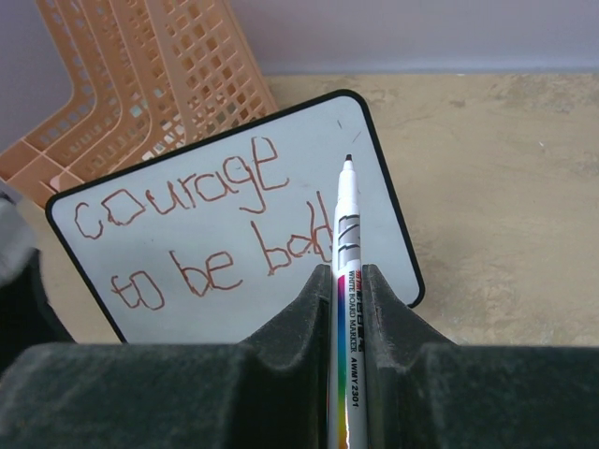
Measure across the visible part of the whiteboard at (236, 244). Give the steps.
True size ≈ 29.4 cm
Opposite edges: (93, 292), (394, 192)
Apparent size = √((394 - 93)² + (292 - 192)²) = 317 px
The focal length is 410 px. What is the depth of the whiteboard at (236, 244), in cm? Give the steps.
Distance = focal length × true size / apparent size = 410 × 29.4 / 317 = 38.0 cm
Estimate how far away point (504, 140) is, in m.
0.52
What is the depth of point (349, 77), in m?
0.68
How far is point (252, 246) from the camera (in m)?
0.37
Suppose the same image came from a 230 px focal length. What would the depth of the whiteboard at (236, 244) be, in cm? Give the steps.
Distance = focal length × true size / apparent size = 230 × 29.4 / 317 = 21.3 cm
